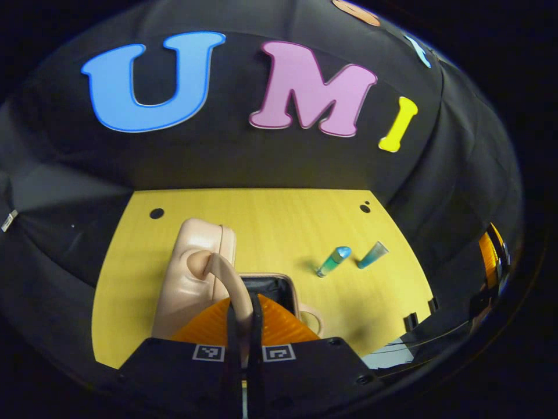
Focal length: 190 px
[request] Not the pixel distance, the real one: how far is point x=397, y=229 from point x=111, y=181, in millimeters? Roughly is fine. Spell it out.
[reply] One thousand two hundred ten millimetres
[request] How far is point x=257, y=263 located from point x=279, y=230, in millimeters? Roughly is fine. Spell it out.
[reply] One hundred fifty-seven millimetres
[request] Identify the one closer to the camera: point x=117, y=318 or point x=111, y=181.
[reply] Point x=117, y=318
